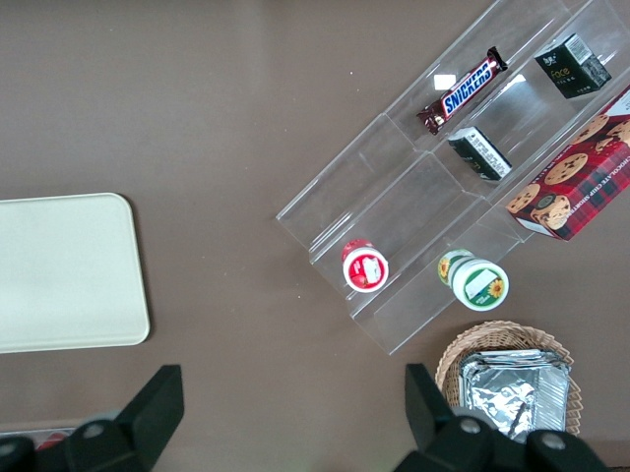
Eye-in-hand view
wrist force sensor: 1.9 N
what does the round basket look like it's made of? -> it looks like woven wicker or a similar natural fibre.
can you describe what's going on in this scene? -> a clear divided organizer sits on a brownish-grey surface, holding a chocolate bar, small dark boxes, a red plaid cookie box and some small round containers. there's a pale flat tray on the left and a woven basket with a shiny silver packet at the lower right. two black gripper fingers poke in from the bottom.
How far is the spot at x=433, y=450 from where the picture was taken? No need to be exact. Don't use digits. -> nine centimetres
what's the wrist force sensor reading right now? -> it's reading 1.9 N.
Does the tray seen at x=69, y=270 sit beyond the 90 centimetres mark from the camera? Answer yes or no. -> no
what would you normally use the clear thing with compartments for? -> it's normally used for sorting and storing small items.
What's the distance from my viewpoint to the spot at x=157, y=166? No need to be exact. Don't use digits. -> sixty centimetres
